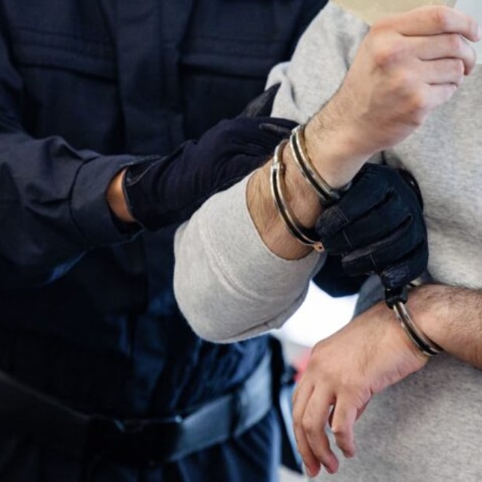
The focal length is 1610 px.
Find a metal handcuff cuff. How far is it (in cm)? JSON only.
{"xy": [311, 178], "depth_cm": 129.2}
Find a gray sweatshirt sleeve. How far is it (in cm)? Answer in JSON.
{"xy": [234, 273], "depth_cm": 134.6}
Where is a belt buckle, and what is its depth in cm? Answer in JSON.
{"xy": [136, 439], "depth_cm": 173.1}
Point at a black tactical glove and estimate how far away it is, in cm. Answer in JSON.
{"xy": [200, 170], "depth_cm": 145.6}
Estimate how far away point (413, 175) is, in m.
1.376
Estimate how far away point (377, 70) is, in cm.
121.0
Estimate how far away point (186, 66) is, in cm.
163.7
